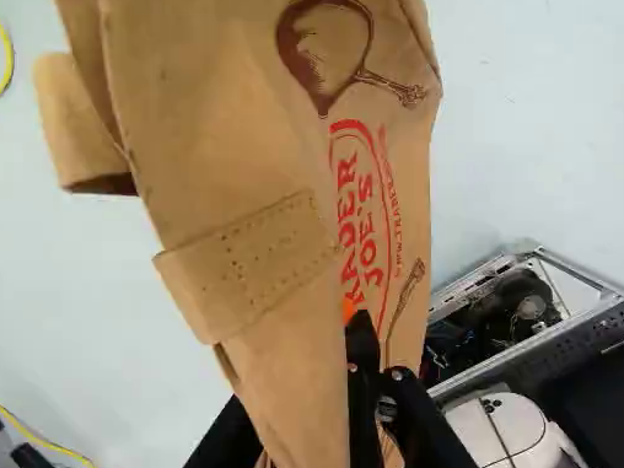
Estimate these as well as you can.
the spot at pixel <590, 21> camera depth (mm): 530
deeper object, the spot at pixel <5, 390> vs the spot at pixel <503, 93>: spot at pixel <5, 390>
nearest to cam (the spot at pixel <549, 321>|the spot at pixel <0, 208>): spot at pixel <549, 321>
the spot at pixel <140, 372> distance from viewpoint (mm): 864
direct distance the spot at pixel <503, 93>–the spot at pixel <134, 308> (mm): 1017
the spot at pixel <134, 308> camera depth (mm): 807
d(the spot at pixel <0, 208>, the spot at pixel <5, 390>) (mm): 641
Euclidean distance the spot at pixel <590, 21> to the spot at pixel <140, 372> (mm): 1358
